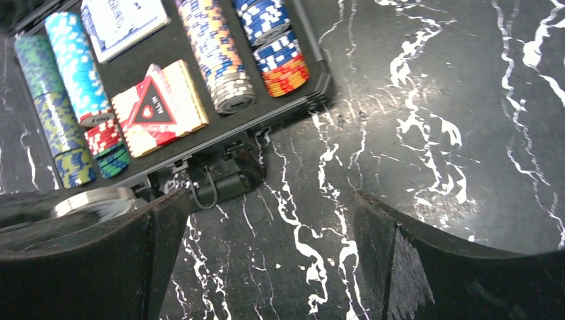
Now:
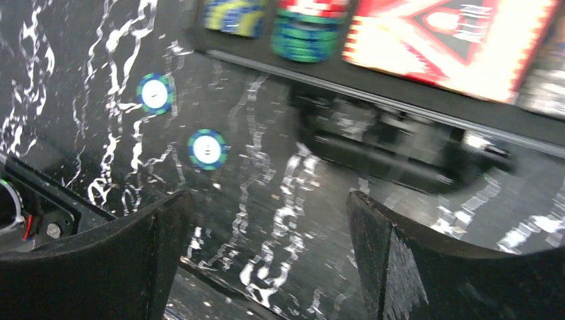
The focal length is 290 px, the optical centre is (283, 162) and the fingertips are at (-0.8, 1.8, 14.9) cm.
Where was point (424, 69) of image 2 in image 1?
[163, 136]
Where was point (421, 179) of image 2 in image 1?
[231, 186]
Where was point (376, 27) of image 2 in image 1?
[131, 134]
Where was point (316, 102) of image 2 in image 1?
[145, 187]
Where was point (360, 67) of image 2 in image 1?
[144, 156]
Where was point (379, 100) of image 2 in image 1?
[162, 164]
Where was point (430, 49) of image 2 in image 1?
[154, 128]
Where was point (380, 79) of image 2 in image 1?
[157, 153]
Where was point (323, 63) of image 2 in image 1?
[127, 166]
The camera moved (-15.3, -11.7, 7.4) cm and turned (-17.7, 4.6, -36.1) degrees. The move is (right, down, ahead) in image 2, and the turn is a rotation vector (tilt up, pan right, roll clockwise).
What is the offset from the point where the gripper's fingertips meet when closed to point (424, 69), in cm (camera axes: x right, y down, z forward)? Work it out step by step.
In image 1: (163, 136)
Lens distortion: small
With the camera's turn undone = (163, 136) rotated by (17.7, -4.6, 36.1) degrees = (195, -44)
Disparity in x = 195 - 424 = -229 px
Pixels from centre = 195 - 283 = -88 px
Depth = (focal length * move right - pixels from centre * move ahead) / disparity = (290 * (-15.3) - (-88) * 7.4) / (-229) = (-4437 - (-651.2)) / (-229) = -3785.8 / (-229) = 16.5 cm
Right of the camera = (x - centre x) * depth / focal length = (424 - 283) * 16.5 / 290 = 8.0 cm
Down from the camera = (y - centre y) * depth / focal length = (69 - 162) * 16.5 / 290 = -5.3 cm
From the fingertips = (right, down, depth) - fingertips = (8.0, -5.3, 16.5) - (-0.8, 1.8, 14.9) = (8.8, -7.1, 1.6) cm
Would closing now pinch that exact spot? no
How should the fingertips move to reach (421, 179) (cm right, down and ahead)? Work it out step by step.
In image 1: (231, 186)
Lens distortion: small
With the camera's turn undone = (231, 186) rotated by (17.7, -4.6, 36.1) degrees = (229, 55)
Disparity in x = 229 - 421 = -192 px
Pixels from centre = 229 - 283 = -54 px
Depth = (focal length * move right - pixels from centre * move ahead) / disparity = (290 * (-15.3) - (-54) * 7.4) / (-192) = (-4437 - (-399.6)) / (-192) = -4037.4 / (-192) = 21.0 cm
Right of the camera = (x - centre x) * depth / focal length = (421 - 283) * 21.0 / 290 = 10.0 cm
Down from the camera = (y - centre y) * depth / focal length = (179 - 162) * 21.0 / 290 = 1.2 cm
From the fingertips = (right, down, depth) - fingertips = (10.0, 1.2, 21.0) - (-0.8, 1.8, 14.9) = (10.8, -0.6, 6.1) cm
Would closing now pinch that exact spot? no
